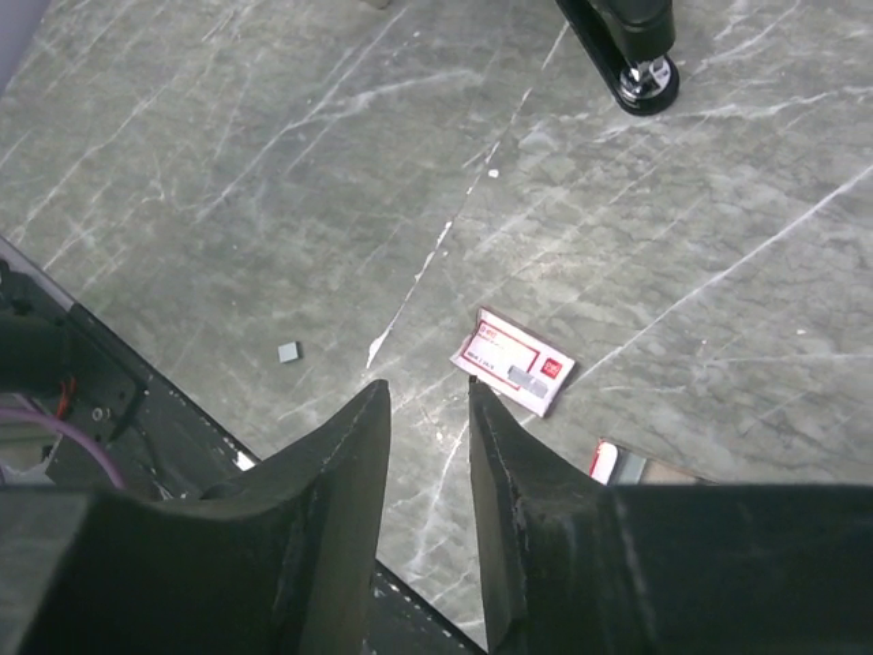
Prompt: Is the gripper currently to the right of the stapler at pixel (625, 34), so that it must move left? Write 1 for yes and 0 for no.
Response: 0

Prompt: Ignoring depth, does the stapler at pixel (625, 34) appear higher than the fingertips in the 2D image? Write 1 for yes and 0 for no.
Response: 1

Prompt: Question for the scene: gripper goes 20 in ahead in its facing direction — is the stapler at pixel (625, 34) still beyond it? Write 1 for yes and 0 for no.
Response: 0

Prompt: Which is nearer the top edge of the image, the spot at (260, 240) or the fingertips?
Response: the spot at (260, 240)

